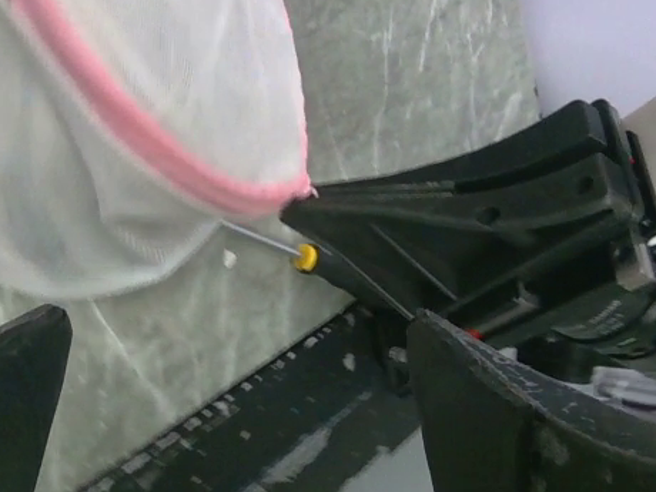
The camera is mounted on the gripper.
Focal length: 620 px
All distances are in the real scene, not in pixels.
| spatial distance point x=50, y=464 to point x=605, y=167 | 10.8 inches. |
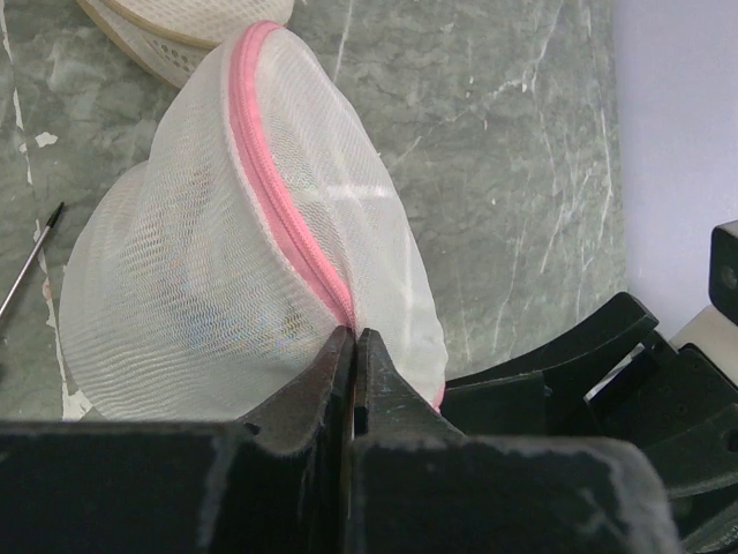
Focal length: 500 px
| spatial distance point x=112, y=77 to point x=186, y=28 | 1.8 inches. |
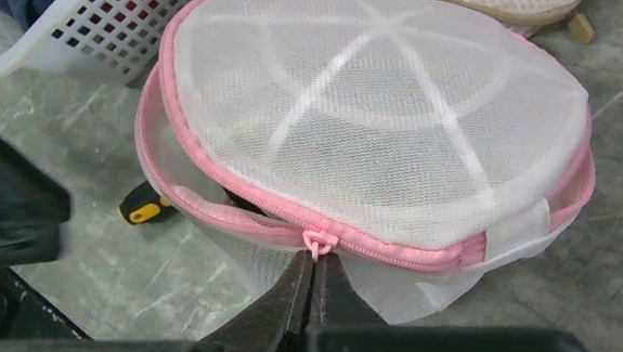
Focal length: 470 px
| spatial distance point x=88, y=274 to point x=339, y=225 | 11.2 inches. |
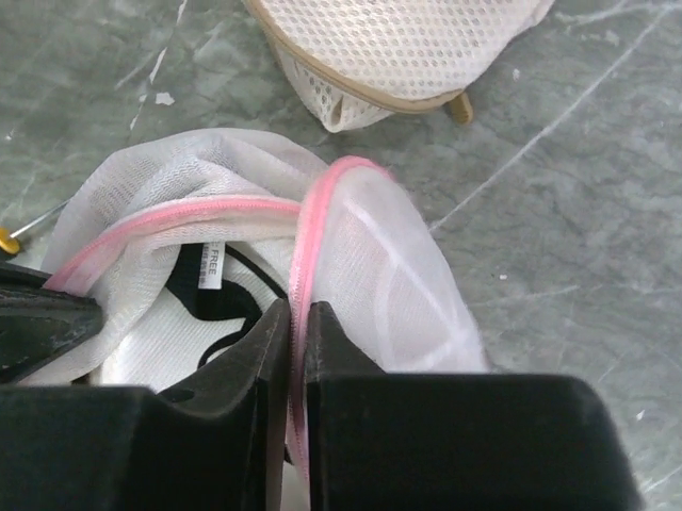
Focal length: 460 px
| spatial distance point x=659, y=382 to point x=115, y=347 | 12.2 inches. |
